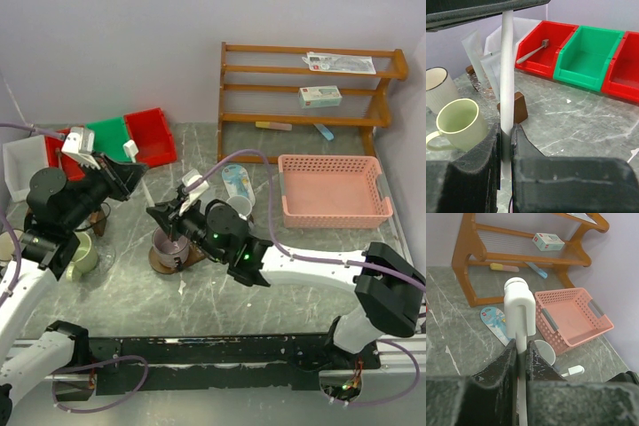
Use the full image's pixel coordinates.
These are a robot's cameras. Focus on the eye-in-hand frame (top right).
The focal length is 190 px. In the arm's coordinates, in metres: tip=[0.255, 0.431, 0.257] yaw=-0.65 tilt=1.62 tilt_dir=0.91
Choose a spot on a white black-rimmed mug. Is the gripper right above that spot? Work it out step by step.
White black-rimmed mug: pixel (433, 91)
Spot straight below the gripper: (509, 129)
Error right in the picture ≈ -0.209 m
Error up in the picture ≈ 0.235 m
Picture right, in the arm's axes = (cos(yaw), sin(yaw)) = (cos(-0.65), sin(-0.65)) = (0.796, -0.605)
Picture up, in the arm's axes = (-sin(yaw), cos(yaw)) = (0.605, 0.796)
Move = error right × picture right + error up × picture up = -0.209 × (0.796, -0.605) + 0.235 × (0.605, 0.796) = (-0.024, 0.314) m
Target = tip + move = (0.255, 0.431) + (-0.024, 0.314) = (0.231, 0.745) m
Distance to move = √((-0.024)² + 0.314²) = 0.315 m
Lined up (within 0.02 m)? 0.315 ≥ 0.02, so no
